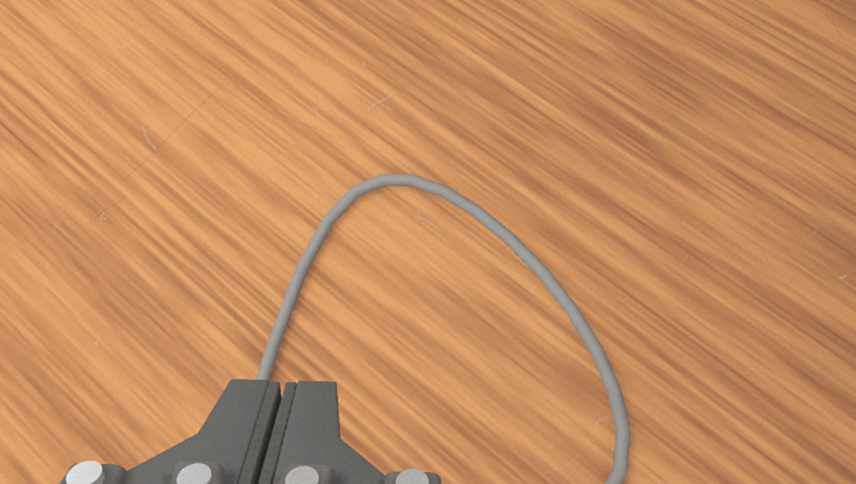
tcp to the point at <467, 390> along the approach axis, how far 13.6cm.
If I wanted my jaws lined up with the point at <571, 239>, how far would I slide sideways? 8.7cm to the right, more or less.
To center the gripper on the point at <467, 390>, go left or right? Should be right.
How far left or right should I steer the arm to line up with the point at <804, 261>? Approximately 18.8cm to the right.
